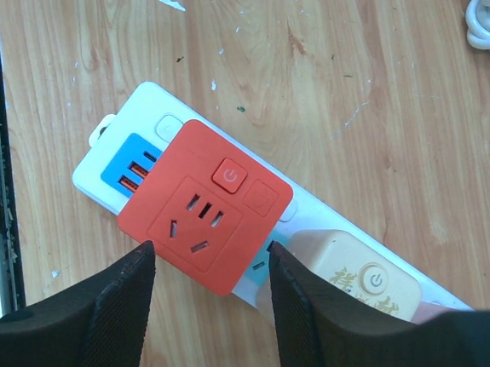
**Question:** Using top-left origin pixel coordinates, which of the long white power strip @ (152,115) or the red plug has the minimum vertical coordinate?
**Answer:** The long white power strip.

**Question:** Rotate this image 180 degrees: would the red plug then appear higher than the long white power strip?
**Answer:** Yes.

